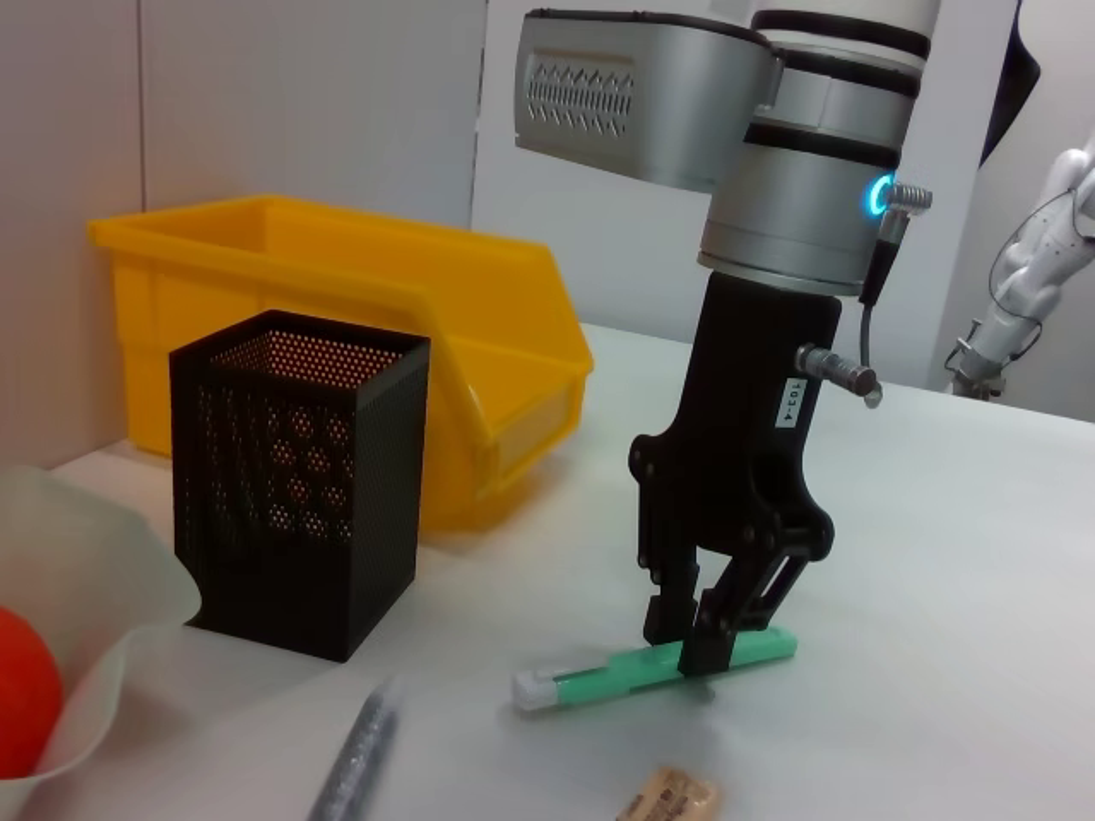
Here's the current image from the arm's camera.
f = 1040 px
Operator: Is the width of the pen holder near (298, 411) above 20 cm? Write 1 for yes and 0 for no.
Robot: 0
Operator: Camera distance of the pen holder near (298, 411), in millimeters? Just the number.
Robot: 358
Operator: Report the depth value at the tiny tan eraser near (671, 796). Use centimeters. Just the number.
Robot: 32.0
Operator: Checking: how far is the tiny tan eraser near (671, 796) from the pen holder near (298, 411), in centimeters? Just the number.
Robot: 17.4
